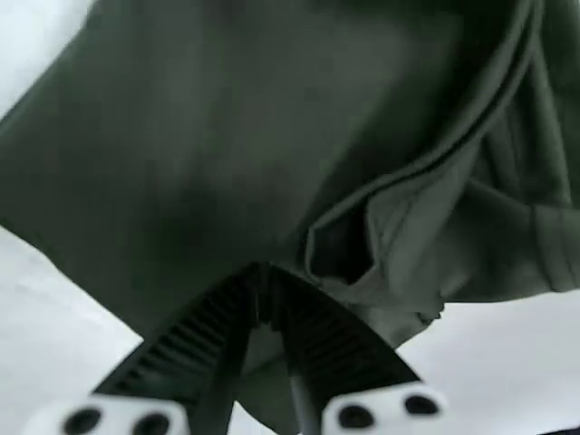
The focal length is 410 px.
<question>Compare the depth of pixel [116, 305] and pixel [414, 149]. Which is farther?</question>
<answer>Pixel [116, 305]</answer>
